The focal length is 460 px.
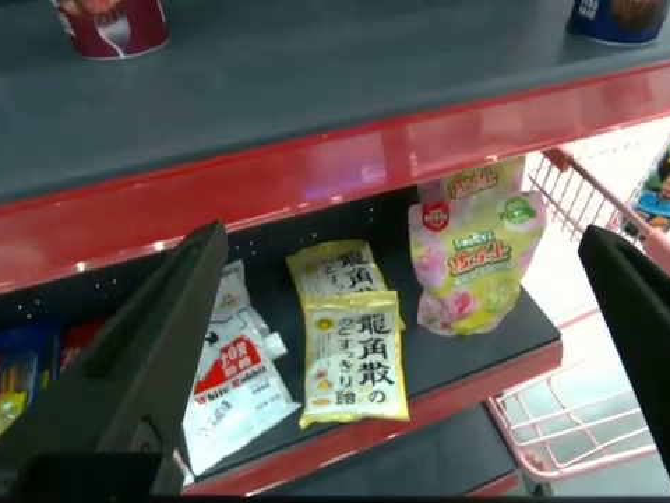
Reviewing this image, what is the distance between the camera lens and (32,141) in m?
0.254

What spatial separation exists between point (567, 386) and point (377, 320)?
2.576 feet

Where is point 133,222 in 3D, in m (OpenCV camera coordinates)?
(-0.099, -0.014, 0.235)

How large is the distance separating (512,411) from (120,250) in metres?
0.989

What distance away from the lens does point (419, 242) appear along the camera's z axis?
55.1 centimetres

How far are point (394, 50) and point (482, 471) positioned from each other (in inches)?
33.69

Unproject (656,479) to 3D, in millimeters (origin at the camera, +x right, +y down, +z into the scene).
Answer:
(736, 523, 977)

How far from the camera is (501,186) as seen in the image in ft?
2.189

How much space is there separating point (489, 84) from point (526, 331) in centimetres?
46.2

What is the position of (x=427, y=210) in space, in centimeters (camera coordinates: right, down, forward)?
(11.2, -4.9, 54.6)

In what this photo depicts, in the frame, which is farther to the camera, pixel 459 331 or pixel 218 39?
pixel 459 331

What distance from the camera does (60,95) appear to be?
291 mm

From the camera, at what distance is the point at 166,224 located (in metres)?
0.240

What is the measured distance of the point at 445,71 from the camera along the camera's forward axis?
0.277 metres

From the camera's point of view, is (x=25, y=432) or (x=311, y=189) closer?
(x=25, y=432)

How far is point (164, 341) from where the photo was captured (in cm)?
8.8

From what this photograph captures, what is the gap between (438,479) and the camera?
88.0cm

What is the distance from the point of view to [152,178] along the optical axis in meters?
0.232

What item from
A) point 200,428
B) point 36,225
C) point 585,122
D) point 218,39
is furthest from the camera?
point 200,428

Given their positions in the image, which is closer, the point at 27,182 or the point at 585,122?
the point at 27,182

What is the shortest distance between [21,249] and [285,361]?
1.399ft

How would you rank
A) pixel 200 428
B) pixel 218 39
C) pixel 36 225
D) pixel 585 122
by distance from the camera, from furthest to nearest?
pixel 200 428
pixel 218 39
pixel 585 122
pixel 36 225

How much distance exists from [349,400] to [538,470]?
563mm
